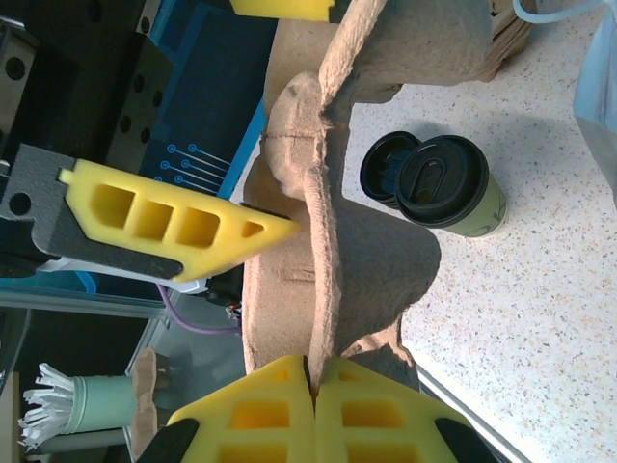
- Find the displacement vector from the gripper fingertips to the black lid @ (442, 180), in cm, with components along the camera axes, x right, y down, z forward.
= (11.6, -8.3, 24.2)
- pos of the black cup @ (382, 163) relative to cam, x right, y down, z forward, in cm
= (9.3, -9.3, 48.7)
